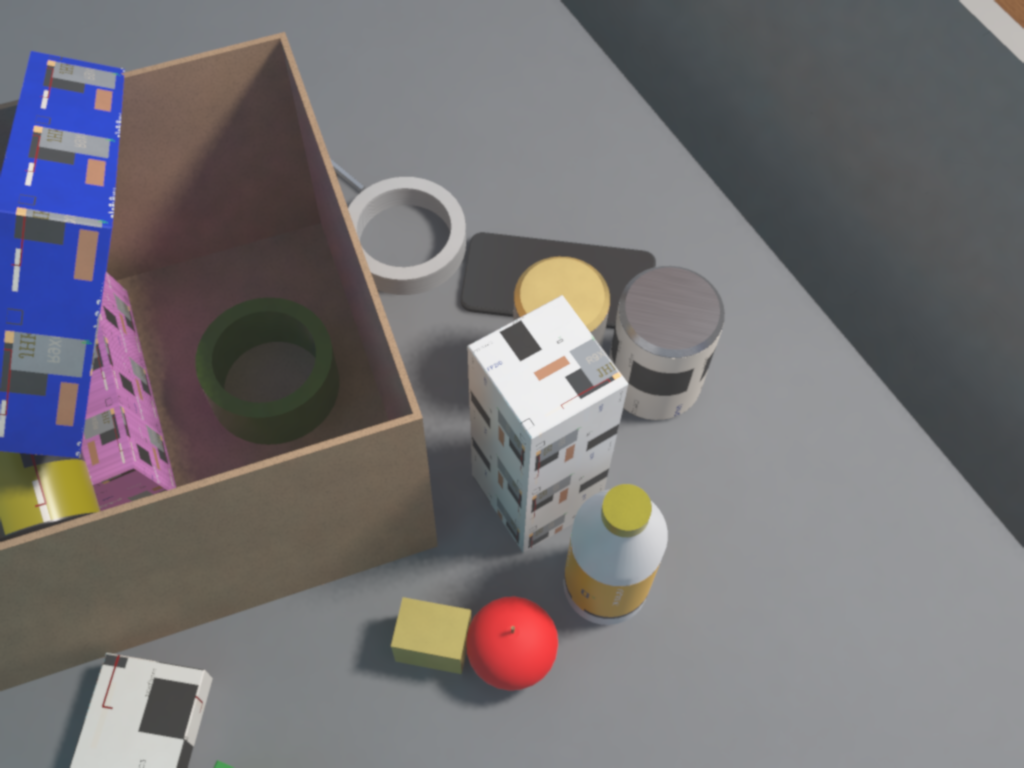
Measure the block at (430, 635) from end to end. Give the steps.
Physical size ≈ 4.7 cm
Edge pixels: (395, 628), (465, 642)
Size in the image = sqrt((465 - 395)^2 + (642 - 628)^2) = 71 px
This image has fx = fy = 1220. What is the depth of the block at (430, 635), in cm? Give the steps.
Distance = focal length * physical size / size in the image = 1220 * 4.7 / 71 = 80.8 cm
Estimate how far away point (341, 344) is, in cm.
95.3
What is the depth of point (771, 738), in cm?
82.6
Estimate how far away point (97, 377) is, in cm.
84.9
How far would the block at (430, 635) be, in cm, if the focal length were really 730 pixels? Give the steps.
Distance = focal length * physical size / size in the image = 730 * 4.7 / 71 = 48.3 cm
